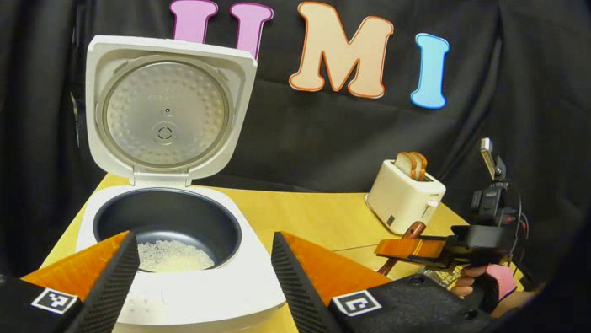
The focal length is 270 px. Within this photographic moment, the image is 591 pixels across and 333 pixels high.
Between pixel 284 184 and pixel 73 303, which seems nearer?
pixel 73 303

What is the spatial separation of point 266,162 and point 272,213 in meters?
0.220

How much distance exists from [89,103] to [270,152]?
0.589 metres

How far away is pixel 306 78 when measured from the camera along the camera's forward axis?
29.25 inches

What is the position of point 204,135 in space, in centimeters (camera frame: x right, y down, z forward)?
(-13.6, -5.2, 38.3)

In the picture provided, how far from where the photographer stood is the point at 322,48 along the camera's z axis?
71.2 centimetres

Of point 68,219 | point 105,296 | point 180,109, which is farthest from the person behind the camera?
point 68,219

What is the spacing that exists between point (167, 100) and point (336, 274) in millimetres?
325

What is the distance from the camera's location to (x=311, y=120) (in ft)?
2.631

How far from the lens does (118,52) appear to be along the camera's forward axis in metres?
0.243

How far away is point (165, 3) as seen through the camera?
0.571 meters

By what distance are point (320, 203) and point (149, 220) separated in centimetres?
50.2

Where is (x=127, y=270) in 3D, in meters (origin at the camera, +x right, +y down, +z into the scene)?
(-0.079, 0.065, 0.110)

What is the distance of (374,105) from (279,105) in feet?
1.018

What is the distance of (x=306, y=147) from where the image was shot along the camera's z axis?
837mm

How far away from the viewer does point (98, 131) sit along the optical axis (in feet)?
0.974

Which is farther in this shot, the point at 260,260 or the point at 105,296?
the point at 260,260

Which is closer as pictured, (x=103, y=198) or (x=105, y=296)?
(x=105, y=296)

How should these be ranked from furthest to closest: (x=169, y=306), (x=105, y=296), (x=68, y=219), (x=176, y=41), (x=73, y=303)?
(x=68, y=219), (x=176, y=41), (x=169, y=306), (x=105, y=296), (x=73, y=303)

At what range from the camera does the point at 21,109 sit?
0.367 metres

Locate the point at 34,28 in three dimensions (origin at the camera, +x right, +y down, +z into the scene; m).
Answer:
(-0.590, -0.356, 0.320)

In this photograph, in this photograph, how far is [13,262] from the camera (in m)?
0.366

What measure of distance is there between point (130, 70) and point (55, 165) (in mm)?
549
